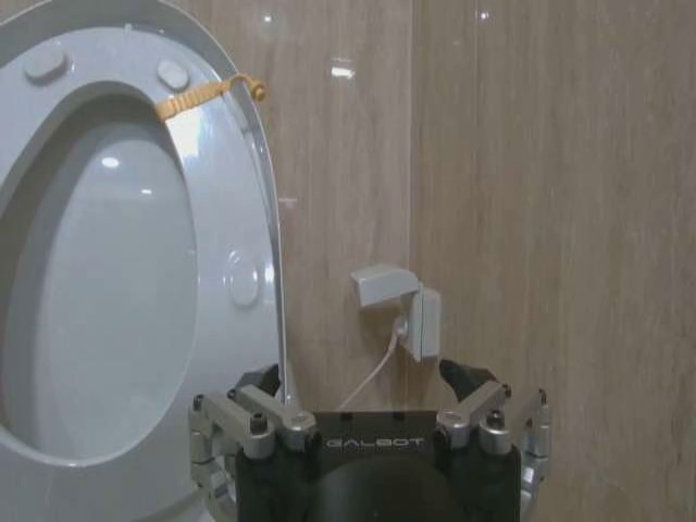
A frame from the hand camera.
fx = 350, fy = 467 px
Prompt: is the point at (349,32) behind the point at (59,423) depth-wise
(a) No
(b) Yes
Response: b

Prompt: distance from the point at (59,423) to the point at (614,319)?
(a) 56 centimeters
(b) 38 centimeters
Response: a

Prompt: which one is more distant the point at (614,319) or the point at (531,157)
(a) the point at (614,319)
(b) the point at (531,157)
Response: b

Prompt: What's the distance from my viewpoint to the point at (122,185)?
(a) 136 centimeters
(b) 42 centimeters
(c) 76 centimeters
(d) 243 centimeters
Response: b

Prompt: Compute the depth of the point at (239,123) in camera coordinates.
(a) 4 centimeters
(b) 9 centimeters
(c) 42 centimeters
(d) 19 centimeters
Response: c

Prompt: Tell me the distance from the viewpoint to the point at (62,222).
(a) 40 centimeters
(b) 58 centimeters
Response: a

